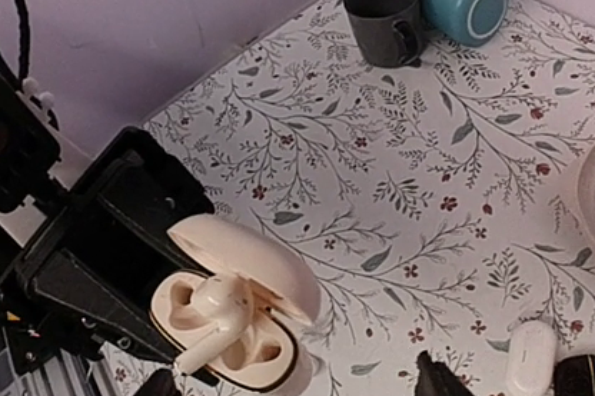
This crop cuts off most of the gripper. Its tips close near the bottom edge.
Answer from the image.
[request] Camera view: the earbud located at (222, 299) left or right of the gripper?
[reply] Left.
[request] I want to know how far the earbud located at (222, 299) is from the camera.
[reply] 122 mm.
